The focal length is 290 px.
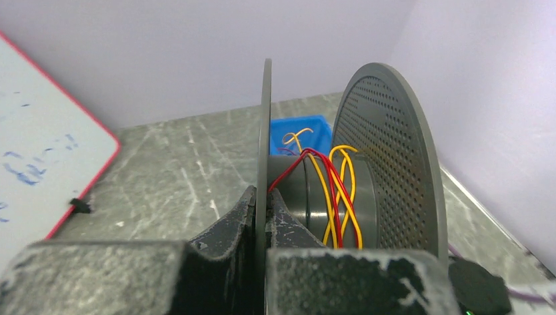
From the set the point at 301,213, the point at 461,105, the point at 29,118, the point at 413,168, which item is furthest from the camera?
the point at 461,105

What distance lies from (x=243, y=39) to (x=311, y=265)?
0.715m

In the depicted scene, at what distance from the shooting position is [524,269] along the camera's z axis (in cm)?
61.0

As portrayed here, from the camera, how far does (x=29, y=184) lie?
0.476m

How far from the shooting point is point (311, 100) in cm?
89.9

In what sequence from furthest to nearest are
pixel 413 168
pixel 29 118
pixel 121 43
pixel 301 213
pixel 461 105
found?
pixel 461 105, pixel 121 43, pixel 29 118, pixel 301 213, pixel 413 168

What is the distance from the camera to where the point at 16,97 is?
48.3cm

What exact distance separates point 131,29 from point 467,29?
0.764m

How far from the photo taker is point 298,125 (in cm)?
66.5

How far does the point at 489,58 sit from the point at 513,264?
464 mm

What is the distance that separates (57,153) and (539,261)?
1048mm

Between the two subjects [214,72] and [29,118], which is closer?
[29,118]

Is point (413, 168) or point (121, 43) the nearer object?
point (413, 168)

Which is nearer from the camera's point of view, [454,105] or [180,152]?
[180,152]

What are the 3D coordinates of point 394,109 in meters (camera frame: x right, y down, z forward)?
(0.057, -0.023, 0.141)

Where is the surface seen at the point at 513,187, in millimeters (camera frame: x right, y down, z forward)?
(559, 70, 677)

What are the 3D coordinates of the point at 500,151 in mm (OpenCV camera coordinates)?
(535, -15, 686)

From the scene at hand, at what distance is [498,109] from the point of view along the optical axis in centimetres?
67.0

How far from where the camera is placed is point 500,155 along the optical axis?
688mm

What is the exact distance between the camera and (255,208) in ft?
0.364

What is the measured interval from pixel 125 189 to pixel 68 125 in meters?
0.162

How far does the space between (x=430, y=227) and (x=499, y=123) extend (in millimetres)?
738

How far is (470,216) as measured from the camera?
0.681 meters
